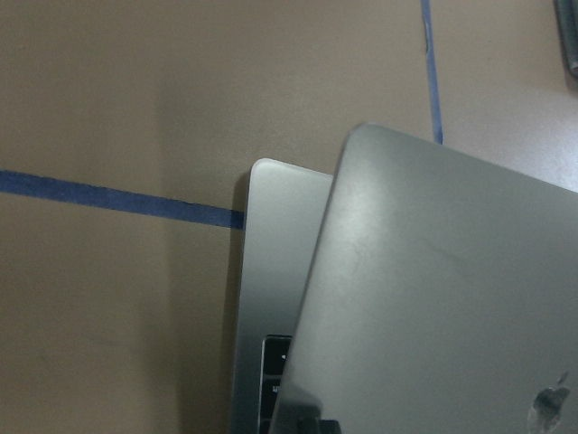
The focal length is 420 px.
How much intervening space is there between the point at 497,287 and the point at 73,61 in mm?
222

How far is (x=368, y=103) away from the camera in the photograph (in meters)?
0.29

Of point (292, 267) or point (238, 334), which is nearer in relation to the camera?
point (238, 334)

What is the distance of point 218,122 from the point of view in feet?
0.76

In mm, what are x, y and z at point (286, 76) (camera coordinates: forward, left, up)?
(261, 2, 89)

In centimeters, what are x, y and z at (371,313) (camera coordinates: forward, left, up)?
(16.3, -3.2, -3.6)

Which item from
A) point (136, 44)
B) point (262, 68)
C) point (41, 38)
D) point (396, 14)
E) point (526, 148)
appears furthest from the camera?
point (526, 148)

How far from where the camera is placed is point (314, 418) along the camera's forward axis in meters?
0.15

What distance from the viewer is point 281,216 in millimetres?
225

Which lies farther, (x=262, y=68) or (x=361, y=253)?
(x=262, y=68)

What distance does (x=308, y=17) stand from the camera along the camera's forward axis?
282 millimetres

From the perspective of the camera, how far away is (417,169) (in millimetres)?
165

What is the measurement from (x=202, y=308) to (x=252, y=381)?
41mm

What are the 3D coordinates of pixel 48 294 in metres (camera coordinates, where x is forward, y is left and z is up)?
(0.175, 0.101, -0.031)

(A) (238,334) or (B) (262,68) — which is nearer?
(A) (238,334)

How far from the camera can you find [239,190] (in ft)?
0.74

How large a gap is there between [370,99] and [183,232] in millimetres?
164

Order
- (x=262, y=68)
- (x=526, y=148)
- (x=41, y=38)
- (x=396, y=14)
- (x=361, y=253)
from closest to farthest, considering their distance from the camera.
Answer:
1. (x=361, y=253)
2. (x=41, y=38)
3. (x=262, y=68)
4. (x=396, y=14)
5. (x=526, y=148)

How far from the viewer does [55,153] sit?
0.620 feet

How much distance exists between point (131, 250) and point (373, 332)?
0.11 meters

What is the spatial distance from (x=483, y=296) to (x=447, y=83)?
21.6 cm

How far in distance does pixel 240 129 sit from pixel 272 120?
2.2 centimetres

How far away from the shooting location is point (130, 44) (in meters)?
0.22
